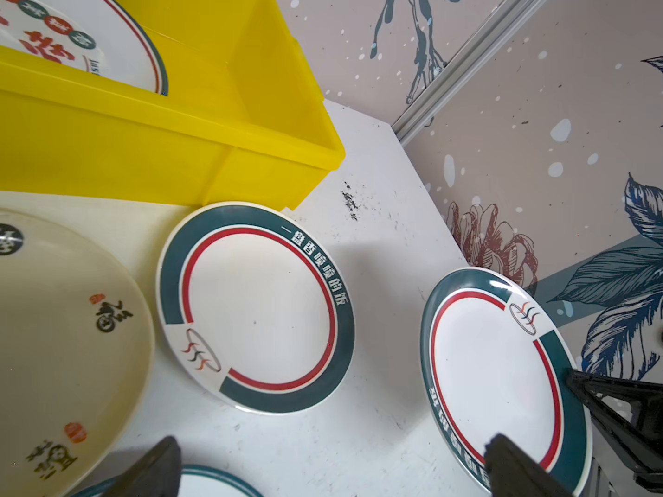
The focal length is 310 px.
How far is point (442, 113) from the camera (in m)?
0.693
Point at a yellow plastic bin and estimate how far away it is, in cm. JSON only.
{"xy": [1, 120], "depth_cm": 15.7}
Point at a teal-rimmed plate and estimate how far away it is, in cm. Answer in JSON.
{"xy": [255, 306], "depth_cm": 26.8}
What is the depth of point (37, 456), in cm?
15.2
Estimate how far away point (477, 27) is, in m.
0.594
